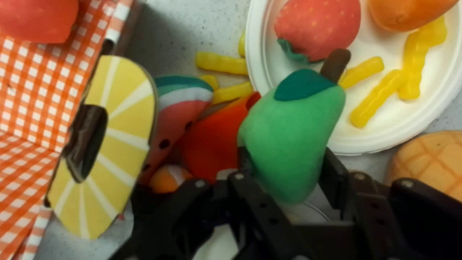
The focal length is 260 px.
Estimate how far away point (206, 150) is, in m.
0.181
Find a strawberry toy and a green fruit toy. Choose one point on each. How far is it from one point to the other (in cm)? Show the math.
Strawberry toy: at (319, 25), depth: about 15.3 cm
Green fruit toy: at (292, 134), depth: about 13.9 cm
Offset across the image: about 6.6 cm
Depth offset = 15.3 - 13.9 = 1.4 cm
Total distance = sqrt(offset across the image^2 + depth offset^2) = sqrt(6.6^2 + 1.4^2) = 6.7 cm
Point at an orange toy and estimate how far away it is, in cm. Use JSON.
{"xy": [408, 12], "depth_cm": 16.4}
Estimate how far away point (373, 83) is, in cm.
21.2
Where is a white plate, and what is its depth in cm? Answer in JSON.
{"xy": [258, 68], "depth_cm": 18.9}
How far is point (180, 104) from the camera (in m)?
0.155
